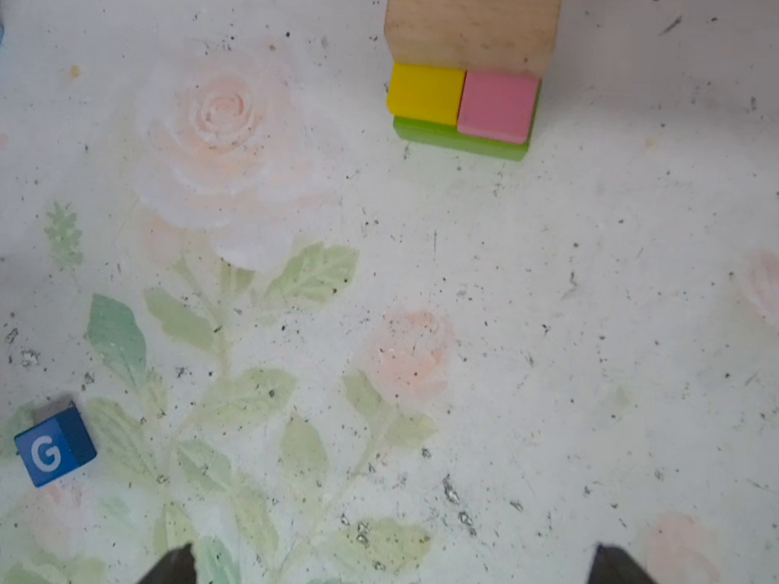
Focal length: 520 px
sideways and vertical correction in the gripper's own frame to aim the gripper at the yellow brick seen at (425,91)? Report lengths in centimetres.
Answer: right: 1.6, up: 5.5
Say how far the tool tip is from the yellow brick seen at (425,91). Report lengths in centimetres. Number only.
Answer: 17.2
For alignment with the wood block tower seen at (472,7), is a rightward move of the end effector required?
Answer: Yes.
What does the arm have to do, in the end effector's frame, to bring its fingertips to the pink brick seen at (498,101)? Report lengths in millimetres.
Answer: right: 45, up: 52, forward: 156
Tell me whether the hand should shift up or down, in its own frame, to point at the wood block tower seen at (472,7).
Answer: up
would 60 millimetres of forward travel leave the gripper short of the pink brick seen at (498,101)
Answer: Yes.
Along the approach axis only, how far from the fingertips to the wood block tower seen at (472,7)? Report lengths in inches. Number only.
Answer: 5.5
